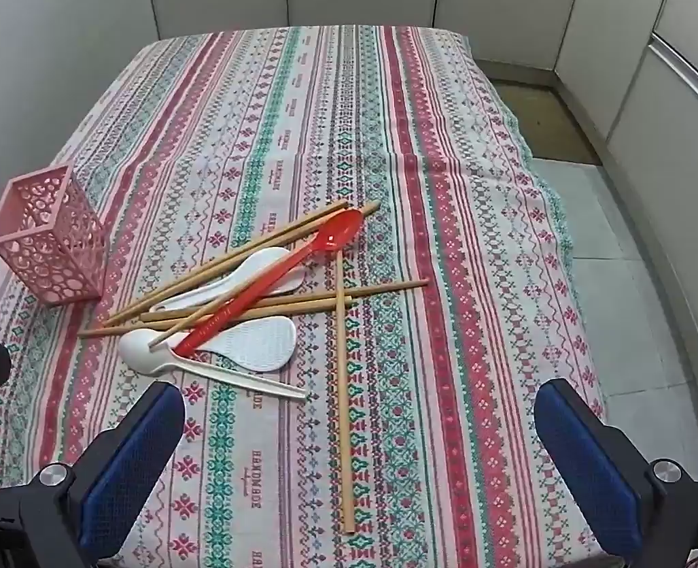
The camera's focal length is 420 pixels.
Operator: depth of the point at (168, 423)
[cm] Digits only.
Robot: 10.0
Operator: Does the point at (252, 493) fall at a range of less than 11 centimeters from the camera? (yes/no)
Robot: no
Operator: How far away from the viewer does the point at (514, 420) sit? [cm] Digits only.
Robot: 28.1
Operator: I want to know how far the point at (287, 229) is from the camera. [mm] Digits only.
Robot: 368
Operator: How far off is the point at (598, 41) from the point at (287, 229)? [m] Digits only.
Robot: 0.994
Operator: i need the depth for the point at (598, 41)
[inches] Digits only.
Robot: 31.5
